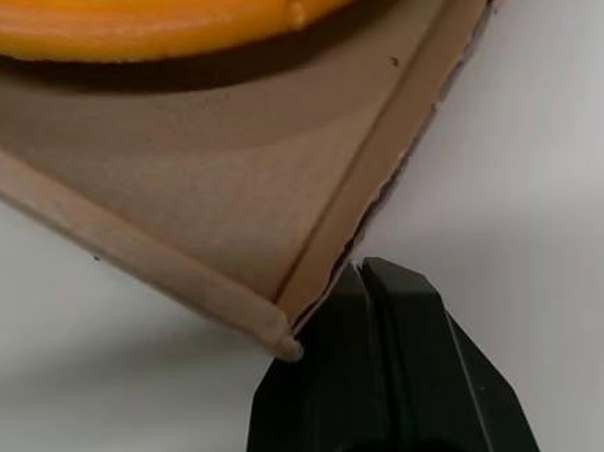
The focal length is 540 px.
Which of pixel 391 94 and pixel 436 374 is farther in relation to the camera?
pixel 391 94

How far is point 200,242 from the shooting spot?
0.328 ft

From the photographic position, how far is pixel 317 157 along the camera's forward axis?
10.9 cm

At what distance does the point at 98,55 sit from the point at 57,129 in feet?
0.06

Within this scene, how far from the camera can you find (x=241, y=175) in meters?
0.11

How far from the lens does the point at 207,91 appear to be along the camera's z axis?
109 millimetres

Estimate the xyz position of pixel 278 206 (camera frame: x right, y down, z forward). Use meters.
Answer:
(-0.005, -0.004, 0.106)

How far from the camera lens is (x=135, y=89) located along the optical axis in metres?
0.11

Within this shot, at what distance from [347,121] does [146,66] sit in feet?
0.14

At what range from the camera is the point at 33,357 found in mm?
103

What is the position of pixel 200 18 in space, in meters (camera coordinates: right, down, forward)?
(-0.018, -0.037, 0.095)

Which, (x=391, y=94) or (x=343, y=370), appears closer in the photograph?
(x=343, y=370)

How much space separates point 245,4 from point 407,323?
6.4 cm

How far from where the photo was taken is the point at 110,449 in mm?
101

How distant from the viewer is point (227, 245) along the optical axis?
102 millimetres

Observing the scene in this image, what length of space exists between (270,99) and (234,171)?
1.6 centimetres

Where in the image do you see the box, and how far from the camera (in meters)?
[197,183], 0.107 meters
